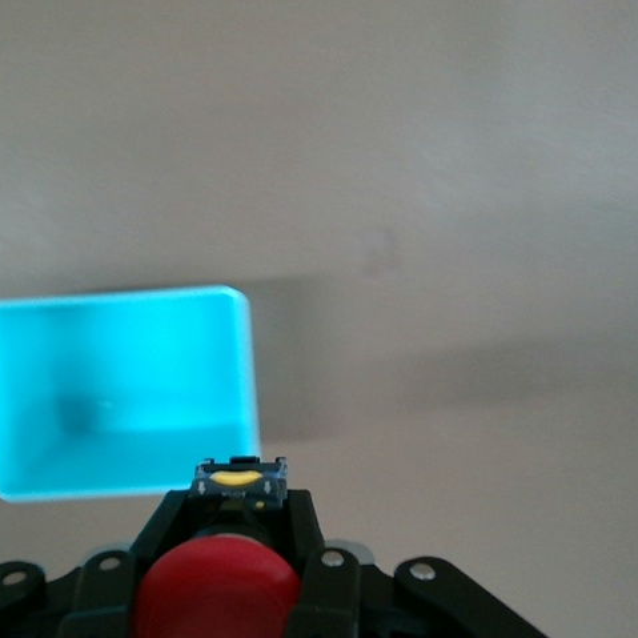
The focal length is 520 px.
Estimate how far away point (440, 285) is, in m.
0.33
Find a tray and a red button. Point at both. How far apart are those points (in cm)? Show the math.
Tray: at (107, 393), depth ~ 33.7 cm
Red button: at (216, 585), depth ~ 10.5 cm
Difference in the image plane ~ 9.6 cm
Depth difference = 33.7 - 10.5 = 23.2 cm
Distance = sqrt(difference in the image plane**2 + depth difference**2) = sqrt(9.6**2 + 23.2**2) = 25.1 cm
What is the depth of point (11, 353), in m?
0.29
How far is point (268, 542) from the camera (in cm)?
12.3
